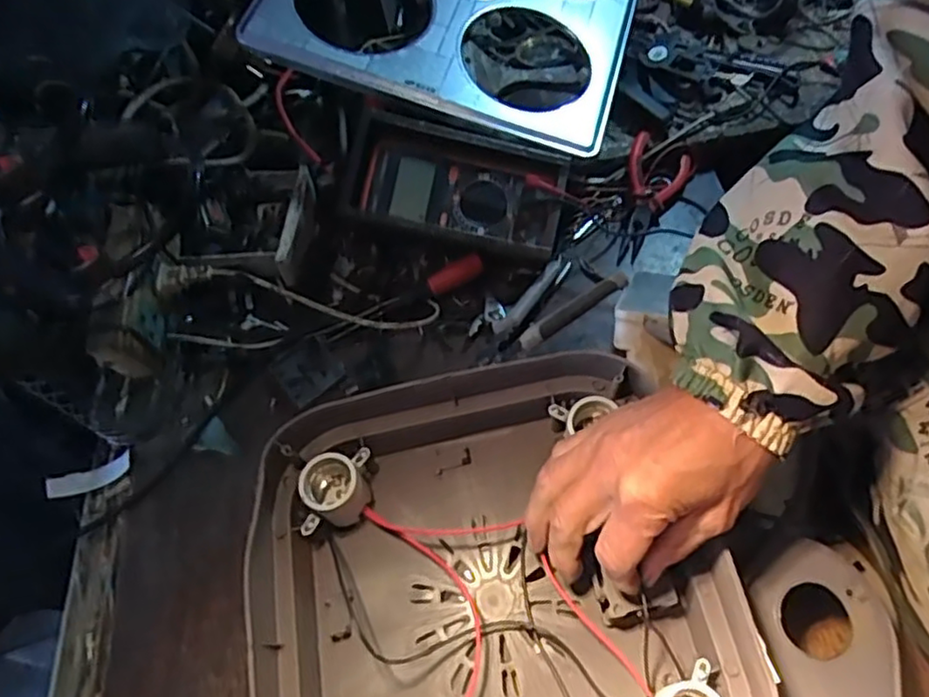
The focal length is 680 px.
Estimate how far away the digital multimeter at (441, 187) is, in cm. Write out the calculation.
Opposite edges: (348, 158), (562, 214)
Real span parallel to the image plane ≈ 21.0 cm
Apparent span = √((562 - 348)² + (214 - 158)²) = 221 px
Depth = focal length · real span / apparent span = 680 · 21.0 / 221 = 64.6 cm
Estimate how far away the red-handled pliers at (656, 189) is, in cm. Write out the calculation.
Opposite edges: (686, 151), (632, 262)
Real span parallel to the image plane ≈ 12.8 cm
Apparent span = √((686 - 632)² + (262 - 151)²) = 123 px
Depth = focal length · real span / apparent span = 680 · 12.8 / 123 = 70.8 cm
